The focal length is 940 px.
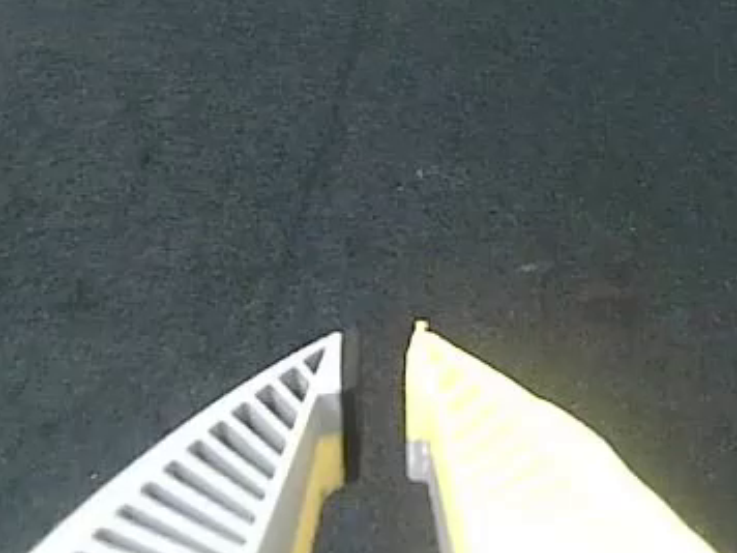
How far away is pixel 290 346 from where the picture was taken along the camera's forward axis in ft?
0.79

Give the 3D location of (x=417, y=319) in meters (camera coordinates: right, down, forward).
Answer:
(0.013, 0.011, 0.245)

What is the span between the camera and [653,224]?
261 mm

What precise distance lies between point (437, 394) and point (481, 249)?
0.14 metres

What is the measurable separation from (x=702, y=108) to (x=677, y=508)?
12.9 cm

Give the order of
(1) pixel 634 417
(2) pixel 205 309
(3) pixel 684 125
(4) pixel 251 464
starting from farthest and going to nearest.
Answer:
(3) pixel 684 125 > (2) pixel 205 309 > (1) pixel 634 417 > (4) pixel 251 464

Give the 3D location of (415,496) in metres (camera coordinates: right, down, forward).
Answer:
(0.011, 0.050, 0.219)

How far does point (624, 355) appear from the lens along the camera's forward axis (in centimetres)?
23.8

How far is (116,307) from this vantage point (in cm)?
25.0

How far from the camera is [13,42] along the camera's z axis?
309 millimetres

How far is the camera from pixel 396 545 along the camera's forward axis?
0.700 ft

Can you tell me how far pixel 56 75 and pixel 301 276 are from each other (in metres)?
0.11

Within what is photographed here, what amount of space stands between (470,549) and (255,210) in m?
0.18

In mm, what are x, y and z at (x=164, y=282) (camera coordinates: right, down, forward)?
(-54, 1, 254)

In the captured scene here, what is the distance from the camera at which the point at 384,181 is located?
27.2cm

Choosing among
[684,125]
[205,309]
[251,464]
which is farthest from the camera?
[684,125]

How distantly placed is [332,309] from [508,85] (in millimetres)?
98

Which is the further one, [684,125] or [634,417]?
[684,125]

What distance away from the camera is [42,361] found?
24.2 cm

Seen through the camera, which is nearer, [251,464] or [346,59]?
[251,464]

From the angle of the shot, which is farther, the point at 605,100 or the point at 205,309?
the point at 605,100

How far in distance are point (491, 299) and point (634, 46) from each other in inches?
4.40

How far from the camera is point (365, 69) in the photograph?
0.980ft
